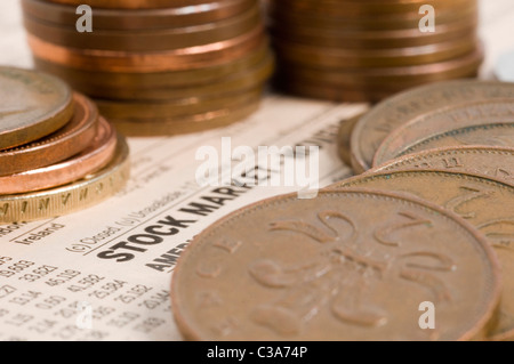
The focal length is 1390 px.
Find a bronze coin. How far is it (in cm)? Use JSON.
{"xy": [336, 272], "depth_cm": 10.9}
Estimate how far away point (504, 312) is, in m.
0.107
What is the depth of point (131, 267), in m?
0.122
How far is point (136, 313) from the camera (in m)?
0.114
